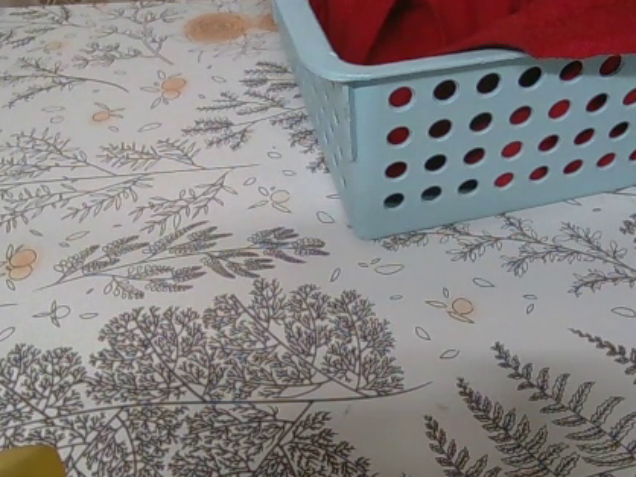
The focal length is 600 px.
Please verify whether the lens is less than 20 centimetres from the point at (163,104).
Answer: no
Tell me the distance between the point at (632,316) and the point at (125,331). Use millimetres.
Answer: 182
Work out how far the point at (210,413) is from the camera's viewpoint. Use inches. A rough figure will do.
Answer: 8
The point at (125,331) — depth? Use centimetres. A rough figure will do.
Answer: 22
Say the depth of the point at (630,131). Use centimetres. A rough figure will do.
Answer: 22
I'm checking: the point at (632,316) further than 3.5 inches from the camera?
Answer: yes
